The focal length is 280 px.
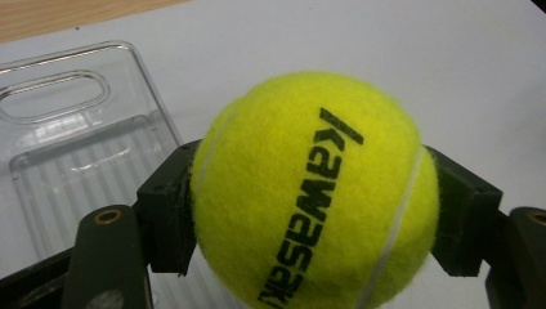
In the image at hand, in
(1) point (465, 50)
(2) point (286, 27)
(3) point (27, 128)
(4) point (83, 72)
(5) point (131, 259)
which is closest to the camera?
(5) point (131, 259)

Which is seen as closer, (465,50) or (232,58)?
(232,58)

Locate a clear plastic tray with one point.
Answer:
[71,140]

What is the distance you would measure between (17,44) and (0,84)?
49 mm

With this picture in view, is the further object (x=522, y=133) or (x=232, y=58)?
(x=522, y=133)

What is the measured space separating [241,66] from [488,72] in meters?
0.303

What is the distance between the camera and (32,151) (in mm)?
199

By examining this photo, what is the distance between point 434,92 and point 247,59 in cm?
20.7

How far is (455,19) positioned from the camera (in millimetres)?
368

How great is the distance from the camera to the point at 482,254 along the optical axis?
74mm

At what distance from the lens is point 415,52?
326 millimetres

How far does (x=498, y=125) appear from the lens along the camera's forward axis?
30.7cm

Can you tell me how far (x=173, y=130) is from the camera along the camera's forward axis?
0.746 feet

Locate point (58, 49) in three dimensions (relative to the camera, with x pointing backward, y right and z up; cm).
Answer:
(-23.7, -18.3, 9.0)

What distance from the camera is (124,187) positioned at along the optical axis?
20.2 centimetres

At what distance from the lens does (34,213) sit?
184 mm

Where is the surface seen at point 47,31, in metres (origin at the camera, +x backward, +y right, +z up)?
(-0.240, -0.196, 0.107)

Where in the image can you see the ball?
(316, 193)

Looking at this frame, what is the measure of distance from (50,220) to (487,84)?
1.469 feet
